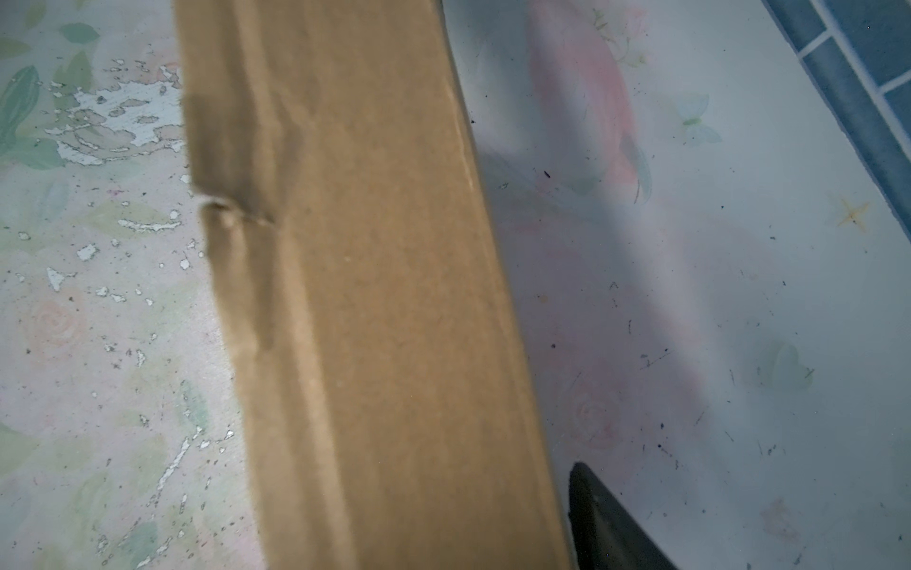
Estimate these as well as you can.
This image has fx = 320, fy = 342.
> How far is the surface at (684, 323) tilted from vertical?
Roughly 90 deg
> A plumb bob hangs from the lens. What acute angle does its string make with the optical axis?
Roughly 10 deg
